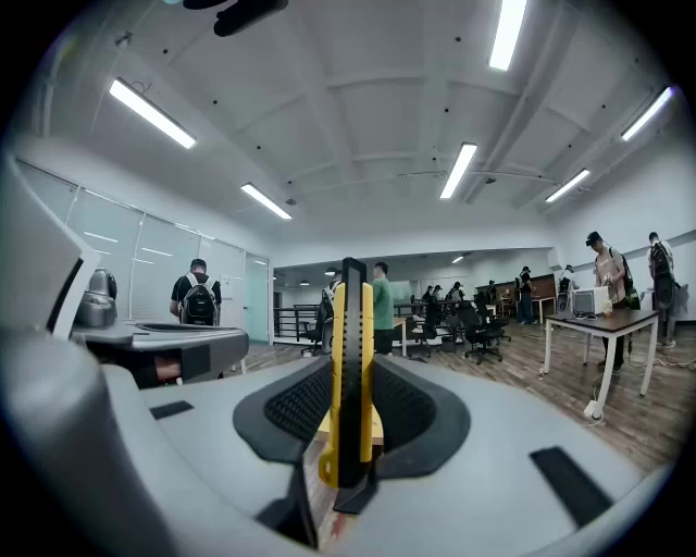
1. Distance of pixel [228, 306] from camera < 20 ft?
yes
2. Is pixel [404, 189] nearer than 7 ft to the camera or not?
no
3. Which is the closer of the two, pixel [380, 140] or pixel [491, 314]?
pixel [380, 140]
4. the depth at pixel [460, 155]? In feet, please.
about 5.1 ft
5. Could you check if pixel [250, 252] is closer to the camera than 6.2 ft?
no
